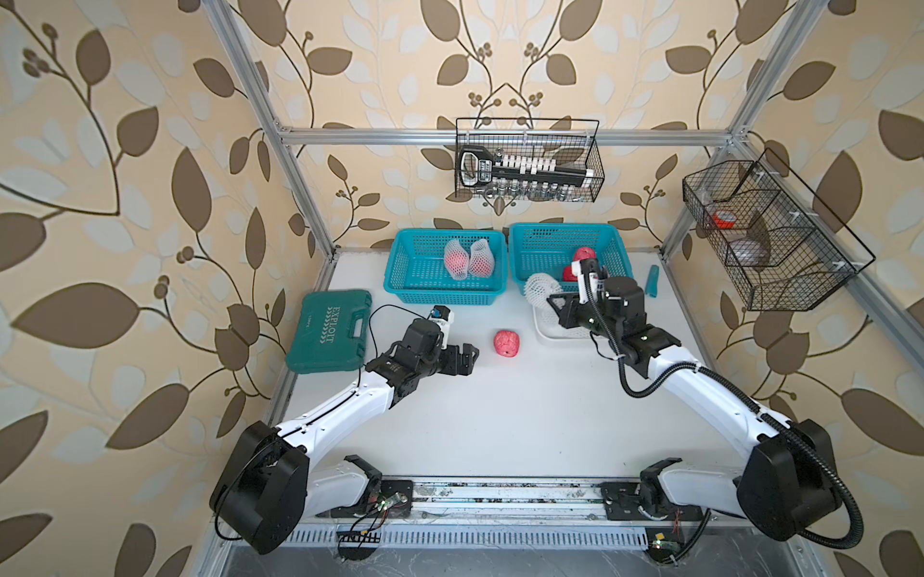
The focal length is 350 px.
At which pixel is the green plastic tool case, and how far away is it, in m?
(331, 333), 0.965 m
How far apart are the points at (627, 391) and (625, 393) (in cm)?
0.4
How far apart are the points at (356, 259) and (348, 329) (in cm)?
32.8
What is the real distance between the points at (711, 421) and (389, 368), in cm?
49.8
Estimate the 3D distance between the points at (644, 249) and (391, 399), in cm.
104.4
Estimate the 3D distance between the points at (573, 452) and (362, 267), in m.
0.85
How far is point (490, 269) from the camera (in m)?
1.12
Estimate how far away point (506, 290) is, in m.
1.02
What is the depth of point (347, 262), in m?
1.22
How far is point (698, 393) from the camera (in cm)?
50.4
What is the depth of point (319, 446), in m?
0.45
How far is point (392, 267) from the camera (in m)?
1.06
